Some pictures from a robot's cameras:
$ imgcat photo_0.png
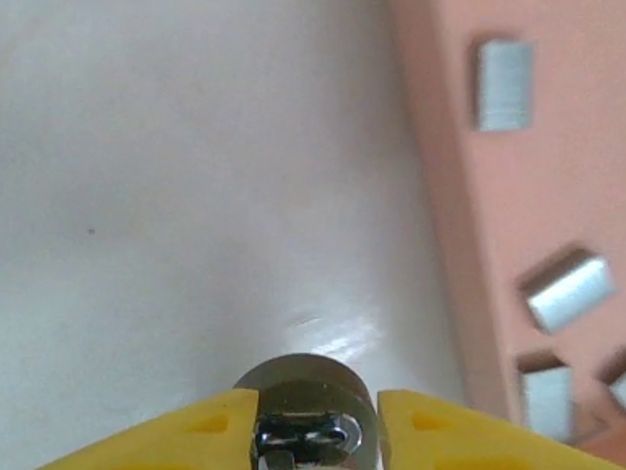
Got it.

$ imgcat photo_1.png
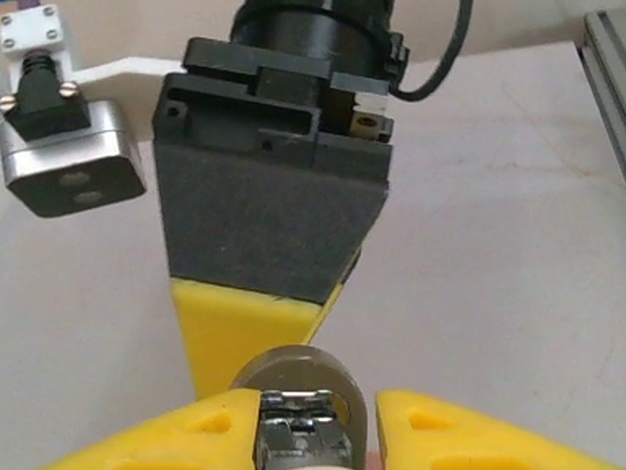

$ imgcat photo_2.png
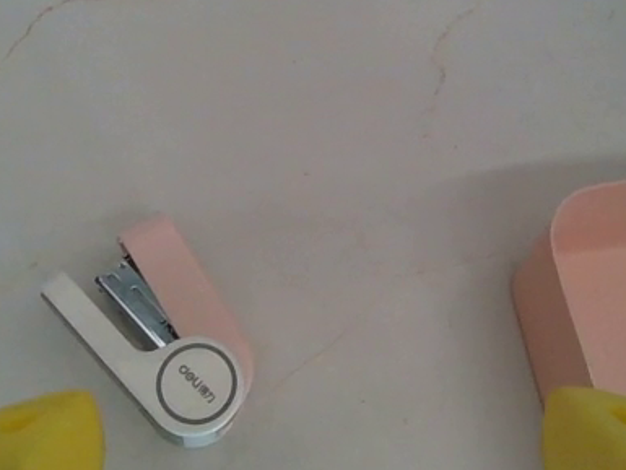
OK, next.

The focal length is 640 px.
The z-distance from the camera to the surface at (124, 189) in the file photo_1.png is 23.2cm.
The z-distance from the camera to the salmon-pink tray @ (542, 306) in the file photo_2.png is 19.6cm.
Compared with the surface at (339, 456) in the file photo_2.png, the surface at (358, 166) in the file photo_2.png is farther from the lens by 3.9cm.
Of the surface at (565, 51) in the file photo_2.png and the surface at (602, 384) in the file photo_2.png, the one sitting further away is the surface at (565, 51) in the file photo_2.png.
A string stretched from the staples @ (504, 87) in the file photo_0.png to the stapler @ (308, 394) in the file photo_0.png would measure 8.6cm.
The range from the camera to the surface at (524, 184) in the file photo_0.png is 15.6cm.
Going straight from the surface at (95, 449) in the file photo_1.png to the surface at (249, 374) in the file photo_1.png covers 3.0cm.
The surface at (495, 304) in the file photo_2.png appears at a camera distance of 22.1cm.
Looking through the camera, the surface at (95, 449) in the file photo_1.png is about 7.5cm away.
